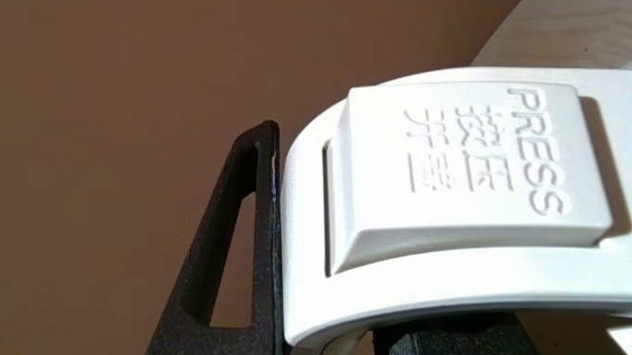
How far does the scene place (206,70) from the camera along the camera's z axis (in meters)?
0.441

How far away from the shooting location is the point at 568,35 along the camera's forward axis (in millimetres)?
436

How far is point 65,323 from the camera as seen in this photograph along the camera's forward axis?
17.52 inches

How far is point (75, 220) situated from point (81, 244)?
0.065 ft

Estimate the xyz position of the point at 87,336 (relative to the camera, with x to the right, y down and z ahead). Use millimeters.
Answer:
(-177, 123, 455)

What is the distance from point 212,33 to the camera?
43.6 centimetres

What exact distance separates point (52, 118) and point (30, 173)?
4.2cm

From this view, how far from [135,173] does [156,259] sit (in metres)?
0.072

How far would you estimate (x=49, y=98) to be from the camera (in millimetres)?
397

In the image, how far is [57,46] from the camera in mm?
390

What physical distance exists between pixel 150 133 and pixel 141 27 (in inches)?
2.97

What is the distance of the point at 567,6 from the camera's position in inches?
17.46

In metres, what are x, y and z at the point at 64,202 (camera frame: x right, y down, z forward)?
(-0.180, 0.018, 0.420)

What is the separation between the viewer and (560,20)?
17.53 inches

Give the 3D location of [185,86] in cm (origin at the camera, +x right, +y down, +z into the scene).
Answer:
(-9.6, -6.7, 43.7)

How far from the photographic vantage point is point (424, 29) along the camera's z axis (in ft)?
1.700
